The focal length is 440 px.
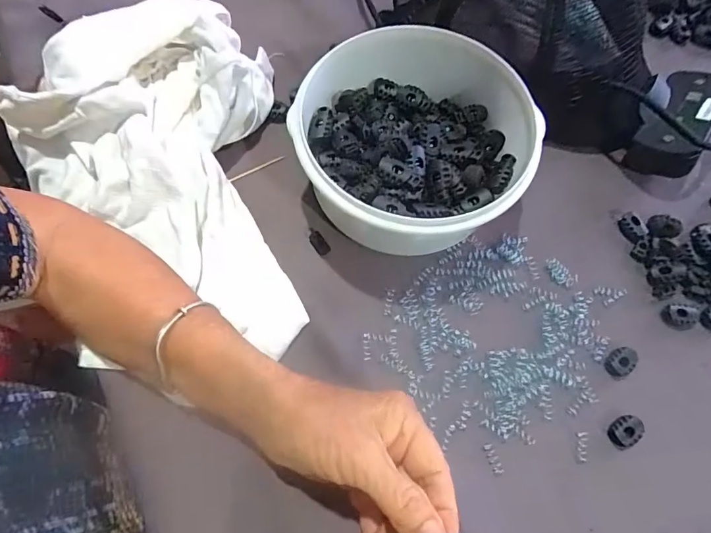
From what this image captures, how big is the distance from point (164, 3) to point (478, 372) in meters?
0.380

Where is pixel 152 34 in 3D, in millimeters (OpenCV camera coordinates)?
(-156, -179, 335)

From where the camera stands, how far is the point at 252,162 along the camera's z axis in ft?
1.181

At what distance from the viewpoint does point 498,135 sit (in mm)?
326

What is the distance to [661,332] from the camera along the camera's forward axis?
0.322m

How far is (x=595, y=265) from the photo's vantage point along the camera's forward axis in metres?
0.338

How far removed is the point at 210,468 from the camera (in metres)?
0.282

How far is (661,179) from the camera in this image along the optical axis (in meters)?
0.368

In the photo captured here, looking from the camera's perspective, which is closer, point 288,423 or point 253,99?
point 288,423

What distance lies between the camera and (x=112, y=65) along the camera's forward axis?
0.326 meters

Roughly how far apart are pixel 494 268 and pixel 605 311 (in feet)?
0.283

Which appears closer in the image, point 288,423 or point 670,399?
point 288,423

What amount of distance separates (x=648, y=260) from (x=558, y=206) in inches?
3.04

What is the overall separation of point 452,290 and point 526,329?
59 mm

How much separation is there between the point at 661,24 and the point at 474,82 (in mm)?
236

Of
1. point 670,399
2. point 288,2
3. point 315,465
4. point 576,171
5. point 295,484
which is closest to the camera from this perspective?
point 315,465

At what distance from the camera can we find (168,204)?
0.318 meters

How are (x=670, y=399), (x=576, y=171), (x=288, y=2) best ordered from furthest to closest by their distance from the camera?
(x=288, y=2) → (x=576, y=171) → (x=670, y=399)

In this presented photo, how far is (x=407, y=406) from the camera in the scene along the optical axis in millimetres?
252

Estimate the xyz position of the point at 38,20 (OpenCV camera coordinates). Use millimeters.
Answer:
(-290, -225, 398)

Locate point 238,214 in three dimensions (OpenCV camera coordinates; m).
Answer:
(-0.089, -0.040, 0.333)

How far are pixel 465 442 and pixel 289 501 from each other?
120 mm

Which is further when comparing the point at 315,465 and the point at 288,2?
the point at 288,2
